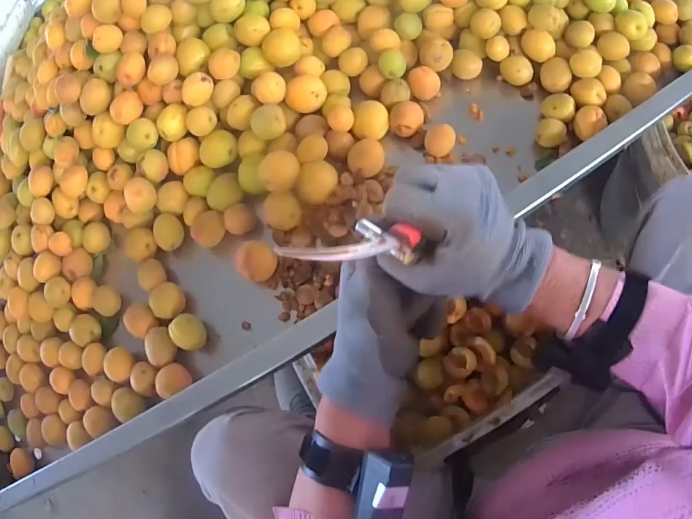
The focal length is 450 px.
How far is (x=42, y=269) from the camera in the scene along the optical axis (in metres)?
0.50

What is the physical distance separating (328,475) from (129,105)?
462mm

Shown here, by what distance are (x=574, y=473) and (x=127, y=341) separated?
53.7cm

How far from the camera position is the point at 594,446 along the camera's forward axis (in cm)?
36.1

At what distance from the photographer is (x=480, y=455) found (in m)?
0.52

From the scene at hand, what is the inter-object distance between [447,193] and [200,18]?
17.90 inches

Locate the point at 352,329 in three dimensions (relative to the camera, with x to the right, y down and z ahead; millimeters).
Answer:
(4, 49, 311)

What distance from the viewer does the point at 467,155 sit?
478mm

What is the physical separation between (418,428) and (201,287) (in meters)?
0.34

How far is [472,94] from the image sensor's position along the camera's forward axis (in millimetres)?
532

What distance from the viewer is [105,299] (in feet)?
1.67

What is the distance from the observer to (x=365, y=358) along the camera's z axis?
1.002 ft

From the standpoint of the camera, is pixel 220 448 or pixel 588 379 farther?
pixel 220 448

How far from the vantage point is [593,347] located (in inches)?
11.51

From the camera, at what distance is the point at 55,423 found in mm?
462

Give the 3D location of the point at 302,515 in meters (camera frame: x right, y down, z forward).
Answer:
(-0.040, 0.201, 0.311)

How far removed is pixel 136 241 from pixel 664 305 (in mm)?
547

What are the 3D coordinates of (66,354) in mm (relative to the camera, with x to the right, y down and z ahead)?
(-364, 129, 489)

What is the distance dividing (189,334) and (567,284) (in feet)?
1.23
